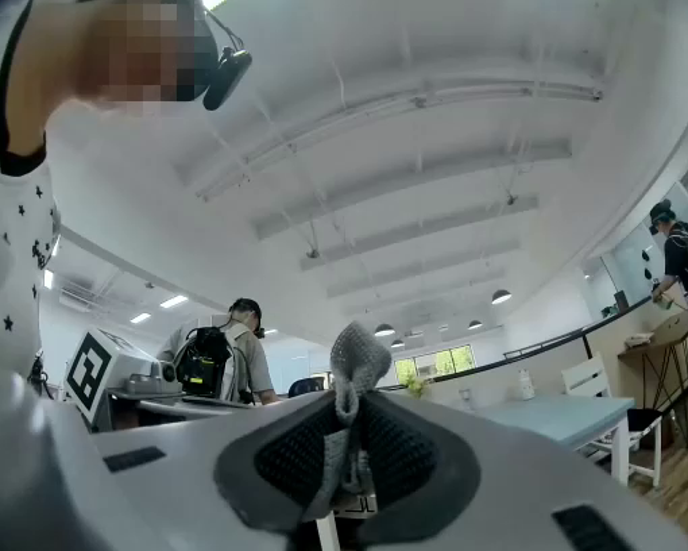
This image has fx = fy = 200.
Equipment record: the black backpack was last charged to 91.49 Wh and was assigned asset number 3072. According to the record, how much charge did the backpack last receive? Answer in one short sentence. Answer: The backpack was last charged to 91.49 Wh.
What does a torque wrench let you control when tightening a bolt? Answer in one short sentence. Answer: It lets you control how much turning force is applied to the bolt.
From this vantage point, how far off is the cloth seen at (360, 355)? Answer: 0.3 feet.
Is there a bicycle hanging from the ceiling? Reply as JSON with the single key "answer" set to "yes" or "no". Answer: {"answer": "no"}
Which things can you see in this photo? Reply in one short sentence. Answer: In view are a gripper, grey fabric, several people, a black backpack, a light blue table, a white chair and pendant lamps.
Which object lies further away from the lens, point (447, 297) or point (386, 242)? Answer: Point (447, 297).
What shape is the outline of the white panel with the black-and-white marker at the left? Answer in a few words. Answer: Four-sided, like a tilted square
